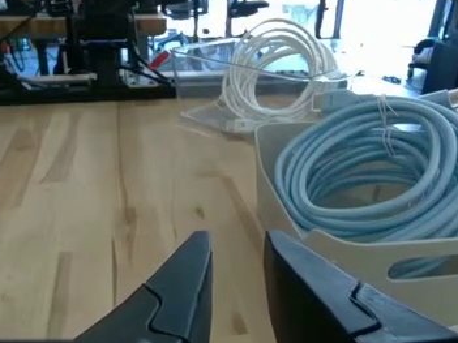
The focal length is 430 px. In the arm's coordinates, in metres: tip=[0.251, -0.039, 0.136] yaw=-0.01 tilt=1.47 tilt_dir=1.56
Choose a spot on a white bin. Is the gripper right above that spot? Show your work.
White bin: pixel (445, 296)
Where the gripper would land: below the picture
Offset right in the picture: about 0.138 m
Offset up in the picture: about 0.117 m
Picture right, in the arm's axes = (cos(yaw), sin(yaw)) = (cos(-0.01), sin(-0.01)) = (1.000, -0.010)
Picture up, in the arm's axes = (-sin(yaw), cos(yaw)) = (0.010, 1.000)
Move = offset right * picture right + offset up * picture up = 0.138 * (1.000, -0.010) + 0.117 * (0.010, 1.000) = (0.139, 0.116) m
Goal = tip + move = (0.251, -0.039) + (0.139, 0.116) = (0.390, 0.077) m
Distance to move = sqrt(0.139^2 + 0.116^2) = 0.181 m
Lined up (within 0.02 m)? 0.181 >= 0.02, so no
